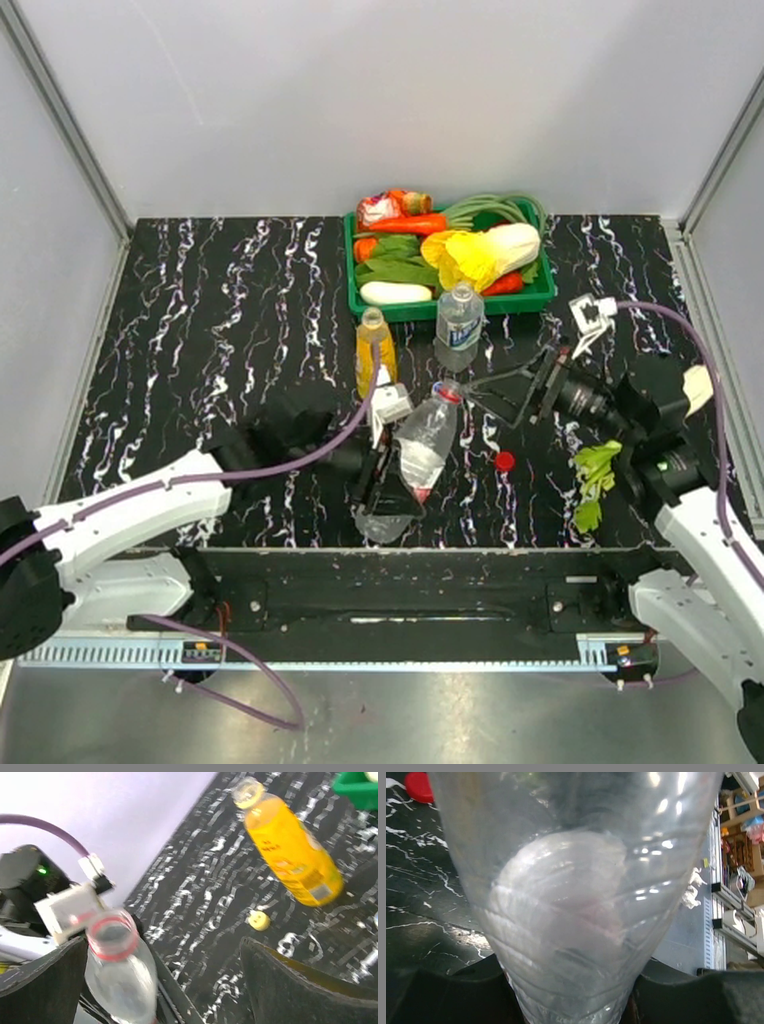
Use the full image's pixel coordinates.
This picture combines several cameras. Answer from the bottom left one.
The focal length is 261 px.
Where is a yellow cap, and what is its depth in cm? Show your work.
Location: (259, 921)
Edge pixels: (248, 916), (269, 925)
Apparent span = √((269 − 248)² + (925 − 916)²) = 23 px
True span ≈ 3.8 cm
Distance = focal length × true span ÷ apparent span = 261 × 3.8 ÷ 23 = 43.1 cm
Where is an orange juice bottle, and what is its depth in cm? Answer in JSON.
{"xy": [288, 847], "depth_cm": 29.9}
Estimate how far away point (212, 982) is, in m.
0.458
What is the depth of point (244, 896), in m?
0.492
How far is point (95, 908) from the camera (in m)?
0.213
